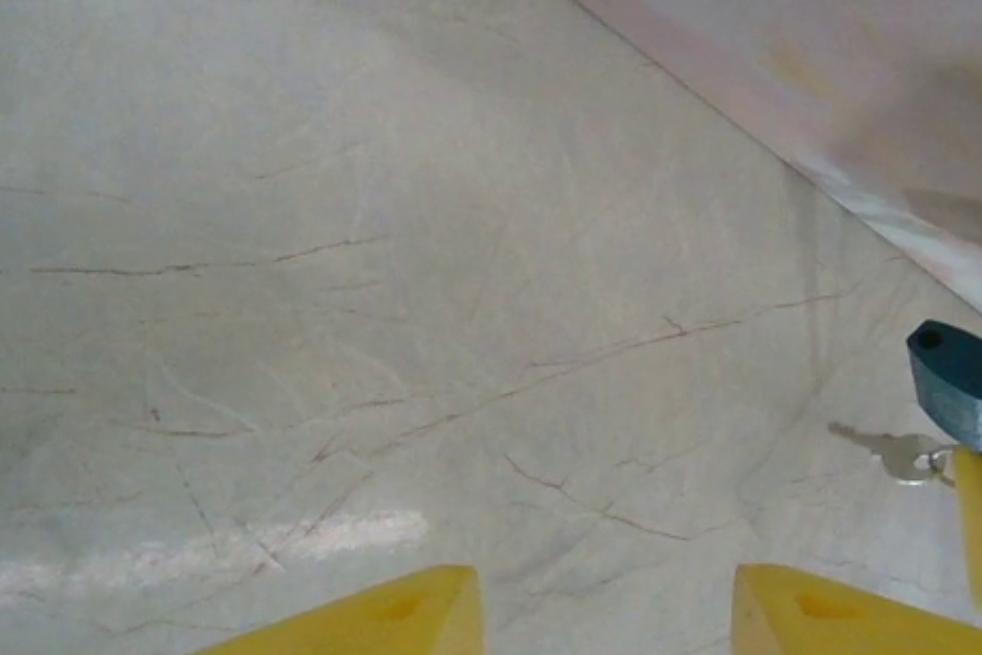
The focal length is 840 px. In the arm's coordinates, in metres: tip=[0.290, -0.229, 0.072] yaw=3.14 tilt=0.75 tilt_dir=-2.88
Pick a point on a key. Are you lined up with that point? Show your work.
Key: at (893, 456)
Spot straight below the gripper: (377, 449)
Error right in the image ~ 0.157 m
Error up in the image ~ -0.054 m
Image right, in the arm's axes = (cos(yaw), sin(yaw)) = (cos(3.14), sin(3.14)) = (-1.000, 0.002)
Image up, in the arm's axes = (-sin(yaw), cos(yaw)) = (-0.002, -1.000)
Move = error right * image right + error up * image up = 0.157 * (-1.000, 0.002) + (-0.054) * (-0.002, -1.000) = (-0.157, 0.054) m
Goal = tip + move = (0.290, -0.229) + (-0.157, 0.054) = (0.133, -0.175) m
Distance to move = sqrt((-0.157)**2 + 0.054**2) = 0.166 m
Lined up (within 0.02 m)? 0.166 >= 0.02, so no
